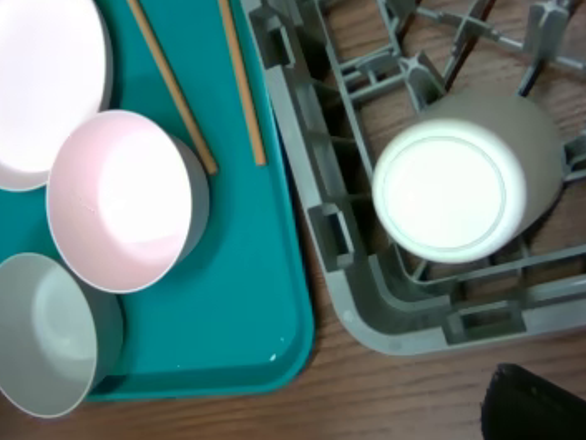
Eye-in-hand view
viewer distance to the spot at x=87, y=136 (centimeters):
36.2
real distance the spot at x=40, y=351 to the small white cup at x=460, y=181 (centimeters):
36.4
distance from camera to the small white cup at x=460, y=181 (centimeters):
21.0
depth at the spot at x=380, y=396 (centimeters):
34.3
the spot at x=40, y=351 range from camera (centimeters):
42.3
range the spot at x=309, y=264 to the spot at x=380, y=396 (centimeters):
9.0
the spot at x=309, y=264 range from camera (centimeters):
35.1
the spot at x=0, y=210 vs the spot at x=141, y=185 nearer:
spot at x=141, y=185
